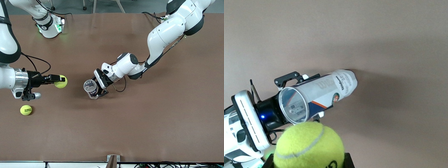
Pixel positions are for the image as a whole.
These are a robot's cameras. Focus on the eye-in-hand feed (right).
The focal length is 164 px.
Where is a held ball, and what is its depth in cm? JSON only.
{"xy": [308, 161], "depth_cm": 11.2}
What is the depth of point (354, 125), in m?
0.49
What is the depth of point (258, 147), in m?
0.32
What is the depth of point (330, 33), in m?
0.44
